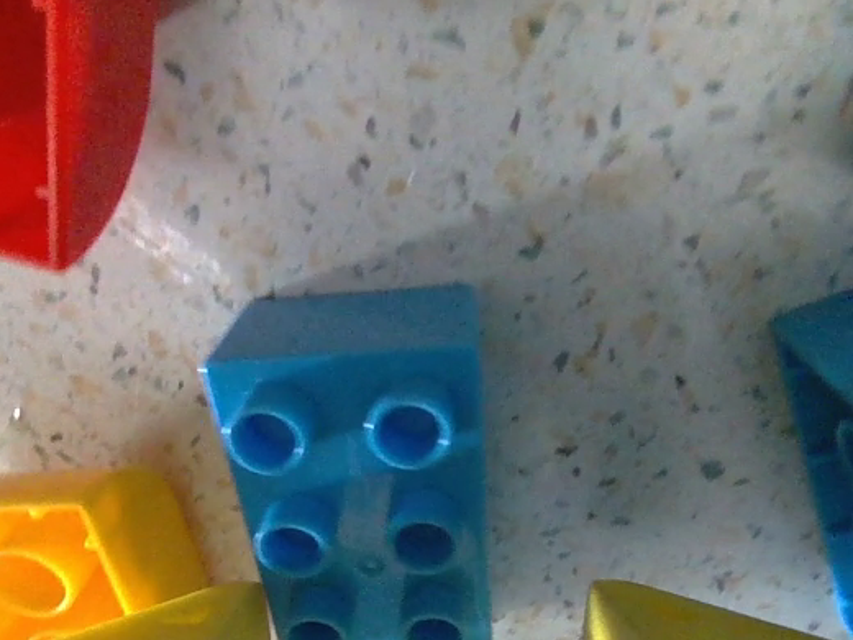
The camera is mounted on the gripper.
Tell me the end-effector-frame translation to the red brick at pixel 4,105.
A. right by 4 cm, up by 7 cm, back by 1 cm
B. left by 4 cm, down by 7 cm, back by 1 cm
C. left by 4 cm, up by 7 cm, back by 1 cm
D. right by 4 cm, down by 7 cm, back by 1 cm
C. left by 4 cm, up by 7 cm, back by 1 cm
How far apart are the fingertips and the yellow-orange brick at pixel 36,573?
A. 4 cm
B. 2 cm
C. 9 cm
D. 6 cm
D. 6 cm
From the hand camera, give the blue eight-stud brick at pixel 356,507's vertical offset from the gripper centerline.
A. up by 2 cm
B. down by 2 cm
A. up by 2 cm
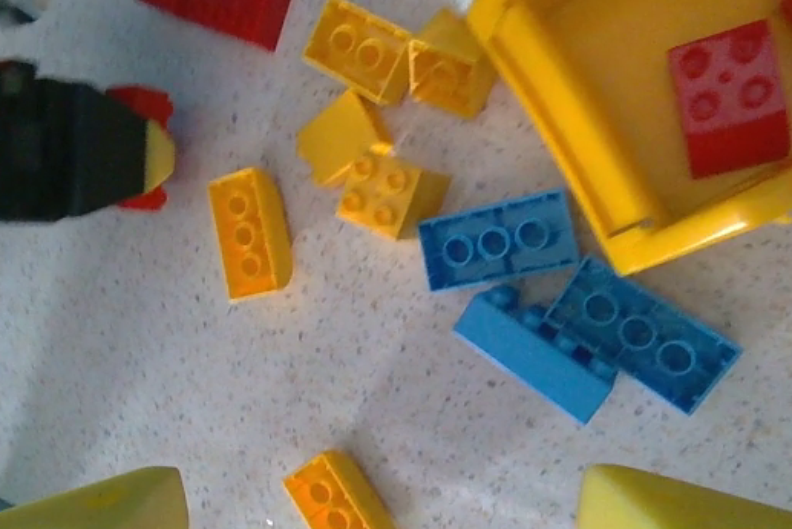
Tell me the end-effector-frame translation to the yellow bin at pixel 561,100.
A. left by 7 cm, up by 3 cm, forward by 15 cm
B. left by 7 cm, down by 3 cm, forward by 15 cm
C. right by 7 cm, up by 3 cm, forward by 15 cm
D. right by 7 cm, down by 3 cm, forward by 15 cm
C. right by 7 cm, up by 3 cm, forward by 15 cm
